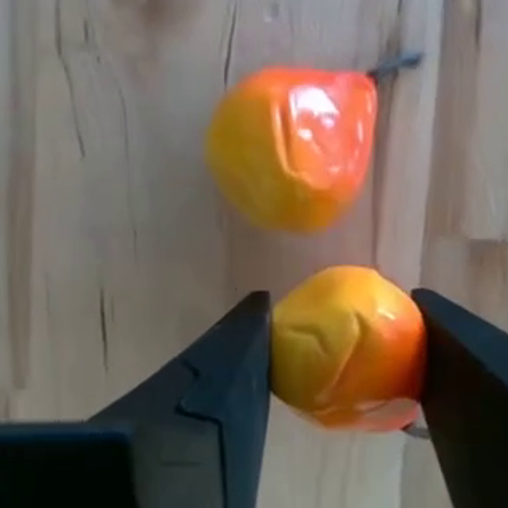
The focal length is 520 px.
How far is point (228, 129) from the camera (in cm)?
9.1
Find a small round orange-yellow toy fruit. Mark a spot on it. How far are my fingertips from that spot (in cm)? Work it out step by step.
Where the fingertips would meet: pixel (348, 307), depth ≈ 10.9 cm
Small round orange-yellow toy fruit: pixel (348, 346), depth ≈ 8.9 cm
Forward = object depth − fingertip depth = 8.9 − 10.9 = -2.0 cm
Right of the fingertips ≈ -0.2 cm
Down from the fingertips ≈ 0.3 cm
Distance = √(forward² + right² + down²) = √((-2.0)² + (-0.2)² + 0.3²) = 2.0 cm
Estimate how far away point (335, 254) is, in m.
0.117
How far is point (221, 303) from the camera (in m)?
0.118
